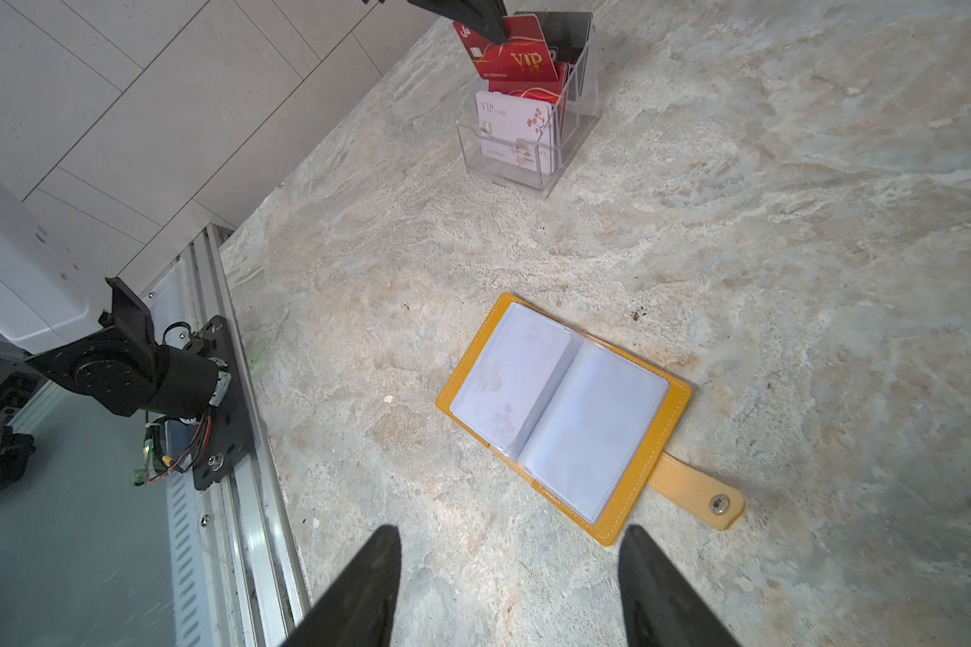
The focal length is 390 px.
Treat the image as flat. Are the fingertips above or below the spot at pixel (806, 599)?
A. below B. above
B
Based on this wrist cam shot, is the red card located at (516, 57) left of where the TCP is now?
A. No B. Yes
A
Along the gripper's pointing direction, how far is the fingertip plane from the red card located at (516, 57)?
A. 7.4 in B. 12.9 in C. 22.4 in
B
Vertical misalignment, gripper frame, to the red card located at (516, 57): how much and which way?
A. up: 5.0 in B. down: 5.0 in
A
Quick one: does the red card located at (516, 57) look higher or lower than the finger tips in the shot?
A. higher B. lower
A
